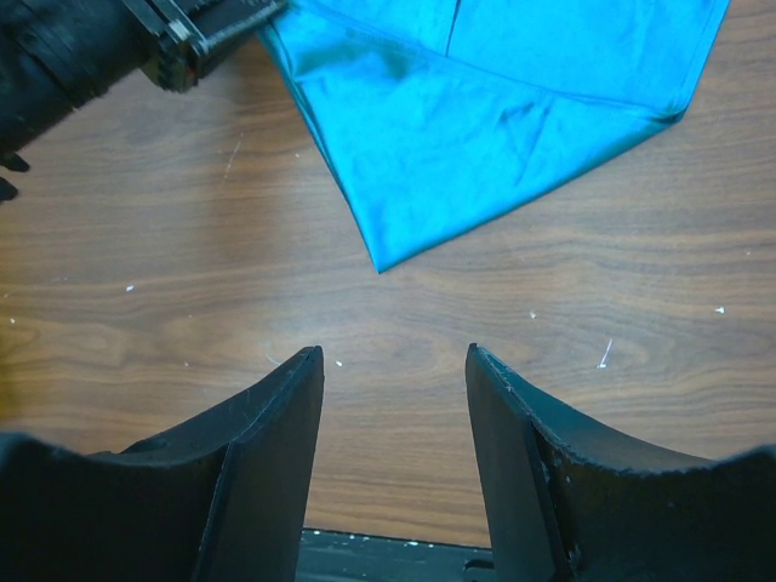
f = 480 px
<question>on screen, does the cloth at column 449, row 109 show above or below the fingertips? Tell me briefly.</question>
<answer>The cloth at column 449, row 109 appears above the fingertips in the picture.</answer>
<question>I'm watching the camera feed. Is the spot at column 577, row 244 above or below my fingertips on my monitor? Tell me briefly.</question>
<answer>The spot at column 577, row 244 appears above the fingertips in the photo.</answer>
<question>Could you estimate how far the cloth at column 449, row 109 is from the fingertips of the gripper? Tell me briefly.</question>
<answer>The gap is 260 millimetres.</answer>
